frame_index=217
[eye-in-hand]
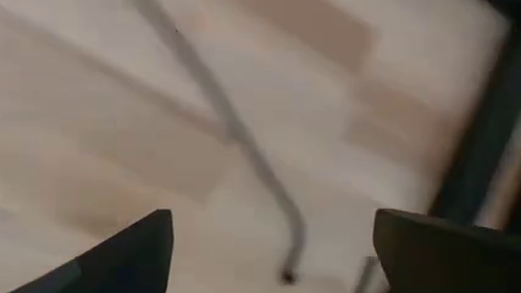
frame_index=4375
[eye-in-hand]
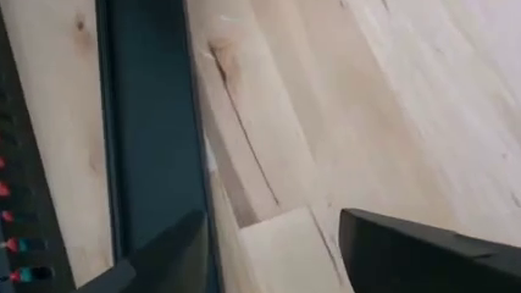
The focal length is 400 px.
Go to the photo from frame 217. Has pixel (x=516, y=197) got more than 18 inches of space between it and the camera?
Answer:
no
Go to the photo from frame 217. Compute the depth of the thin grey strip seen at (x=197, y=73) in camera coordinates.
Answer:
8.0 inches
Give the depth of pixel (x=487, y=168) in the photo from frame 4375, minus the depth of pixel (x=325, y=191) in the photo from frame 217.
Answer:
-2.2 inches
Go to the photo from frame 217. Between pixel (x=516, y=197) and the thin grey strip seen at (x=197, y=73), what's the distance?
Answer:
8.2 inches
